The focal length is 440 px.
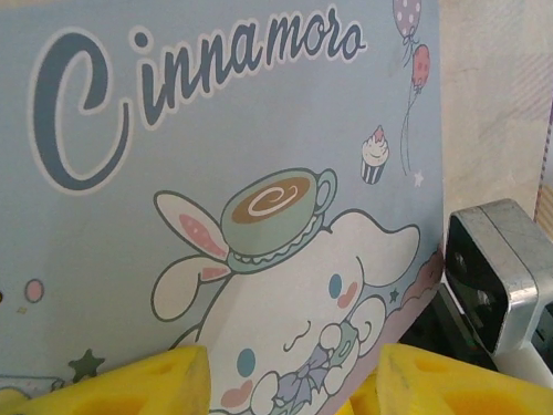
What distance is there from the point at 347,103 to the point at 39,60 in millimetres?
75

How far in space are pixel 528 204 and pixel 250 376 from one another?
20.05 inches

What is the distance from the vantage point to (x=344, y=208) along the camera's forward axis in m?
0.124

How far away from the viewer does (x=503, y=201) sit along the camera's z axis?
15.6 centimetres

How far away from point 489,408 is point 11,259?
7.9 centimetres

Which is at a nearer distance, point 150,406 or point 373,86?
point 150,406

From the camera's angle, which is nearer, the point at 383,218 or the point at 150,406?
the point at 150,406

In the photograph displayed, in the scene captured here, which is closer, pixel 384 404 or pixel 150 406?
pixel 150 406

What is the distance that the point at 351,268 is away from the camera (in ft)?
0.430

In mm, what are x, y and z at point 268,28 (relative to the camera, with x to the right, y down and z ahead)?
(-2, -39, 93)

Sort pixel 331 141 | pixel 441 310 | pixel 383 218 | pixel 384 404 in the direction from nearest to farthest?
1. pixel 384 404
2. pixel 331 141
3. pixel 383 218
4. pixel 441 310

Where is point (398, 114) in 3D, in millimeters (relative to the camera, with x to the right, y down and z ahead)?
(38, -29, 134)

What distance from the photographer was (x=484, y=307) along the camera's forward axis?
5.94 inches

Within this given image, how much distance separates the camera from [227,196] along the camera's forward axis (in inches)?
3.71

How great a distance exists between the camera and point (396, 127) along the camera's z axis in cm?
13.5

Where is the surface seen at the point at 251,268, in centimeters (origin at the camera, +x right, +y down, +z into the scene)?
(-0.6, 1.4, 10.2)

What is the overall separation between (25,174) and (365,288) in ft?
0.336

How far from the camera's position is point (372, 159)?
0.129 meters

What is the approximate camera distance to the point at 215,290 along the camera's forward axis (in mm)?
96

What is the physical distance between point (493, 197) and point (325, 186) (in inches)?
14.37

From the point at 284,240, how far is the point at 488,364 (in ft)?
0.412

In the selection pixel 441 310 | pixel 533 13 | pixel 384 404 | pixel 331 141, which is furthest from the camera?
pixel 533 13

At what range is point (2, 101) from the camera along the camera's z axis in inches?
2.48
